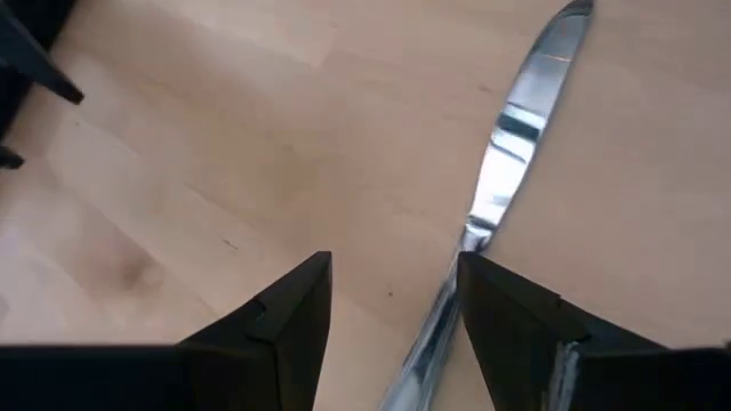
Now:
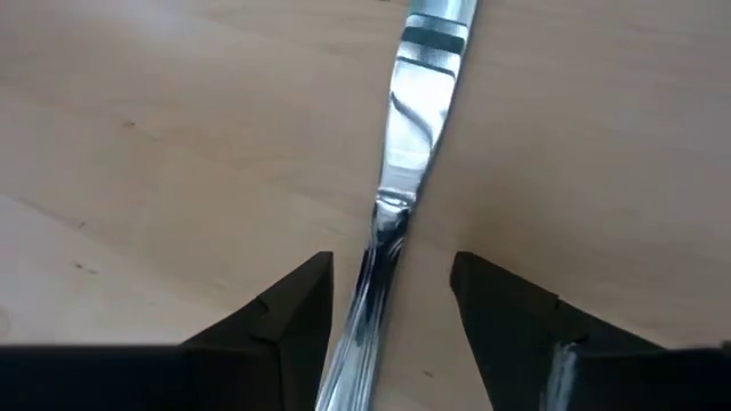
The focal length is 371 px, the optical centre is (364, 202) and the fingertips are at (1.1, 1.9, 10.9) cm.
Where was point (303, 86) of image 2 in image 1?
[423, 138]
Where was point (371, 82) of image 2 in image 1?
[473, 144]
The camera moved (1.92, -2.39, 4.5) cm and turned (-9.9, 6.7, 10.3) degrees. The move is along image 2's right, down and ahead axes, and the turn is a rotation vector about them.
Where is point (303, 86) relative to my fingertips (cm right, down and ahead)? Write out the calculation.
In image 1: (423, 138)
Lens distortion: small
With the camera's turn undone = (423, 138) rotated by (9.9, -6.7, -10.3) degrees = (362, 64)
Disparity in x = 362 - 303 = 59 px
Pixels from centre = 362 - 364 = -2 px
Depth = (focal length * move right - pixels from centre * move ahead) / disparity = (371 * 1.92 - (-2) * 4.5) / 59 = (712.32 - (-9)) / 59 = 721.32 / 59 = 12.2 cm
Right of the camera = (x - centre x) * depth / focal length = (303 - 364) * 12.2 / 371 = -2.0 cm
Down from the camera = (y - centre y) * depth / focal length = (86 - 202) * 12.2 / 371 = -3.8 cm
From the fingertips = (right, down, depth) - fingertips = (-2.0, -3.8, 12.2) - (1.1, 1.9, 10.9) = (-3.1, -5.7, 1.3) cm
Between the fingers? no
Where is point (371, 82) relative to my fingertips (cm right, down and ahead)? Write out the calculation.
In image 1: (473, 144)
Lens distortion: small
With the camera's turn undone = (473, 144) rotated by (9.9, -6.7, -10.3) degrees = (413, 63)
Disparity in x = 413 - 371 = 42 px
Pixels from centre = 413 - 364 = 49 px
Depth = (focal length * move right - pixels from centre * move ahead) / disparity = (371 * 1.92 - 49 * 4.5) / 42 = (712.32 - 220.5) / 42 = 491.82 / 42 = 11.7 cm
Right of the camera = (x - centre x) * depth / focal length = (371 - 364) * 11.7 / 371 = 0.2 cm
Down from the camera = (y - centre y) * depth / focal length = (82 - 202) * 11.7 / 371 = -3.8 cm
From the fingertips = (right, down, depth) - fingertips = (0.2, -3.8, 11.7) - (1.1, 1.9, 10.9) = (-0.9, -5.7, 0.8) cm
Between the fingers? no
